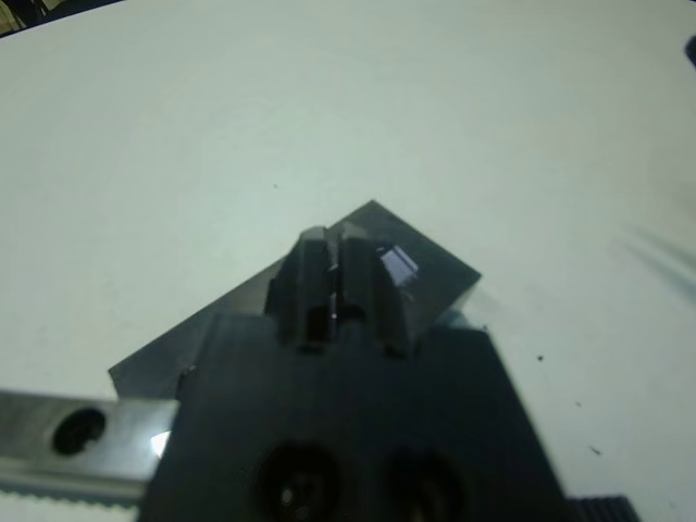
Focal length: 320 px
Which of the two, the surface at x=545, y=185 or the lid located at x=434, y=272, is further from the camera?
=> the surface at x=545, y=185
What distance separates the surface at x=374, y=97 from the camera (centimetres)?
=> about 16.9 cm
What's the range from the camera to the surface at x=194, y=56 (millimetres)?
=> about 195 mm
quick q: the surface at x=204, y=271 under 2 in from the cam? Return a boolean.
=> false
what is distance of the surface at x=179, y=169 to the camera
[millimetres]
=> about 141 mm
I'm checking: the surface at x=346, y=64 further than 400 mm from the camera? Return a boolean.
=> false
